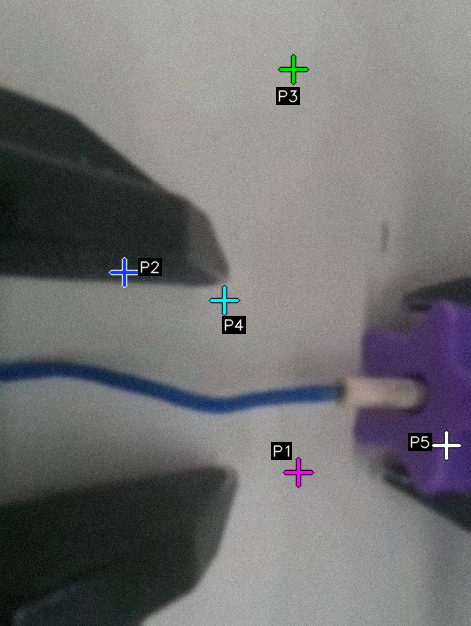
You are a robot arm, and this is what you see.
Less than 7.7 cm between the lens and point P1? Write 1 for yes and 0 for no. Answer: 0
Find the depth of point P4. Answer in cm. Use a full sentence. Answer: Point P4 lies at roughly 10.7 cm from the camera.
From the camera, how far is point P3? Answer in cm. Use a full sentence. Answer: Point P3 appears at a camera distance of 11.5 cm.
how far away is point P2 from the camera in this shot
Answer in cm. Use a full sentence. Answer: In camera coordinates, point P2 has a depth of 8.3 cm.
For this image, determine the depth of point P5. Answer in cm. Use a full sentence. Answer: The picture puts point P5 at a depth of 10.6 cm.
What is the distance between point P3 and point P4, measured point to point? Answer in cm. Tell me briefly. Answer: Straight-line distance, point P3 to point P4: 4.5 cm.
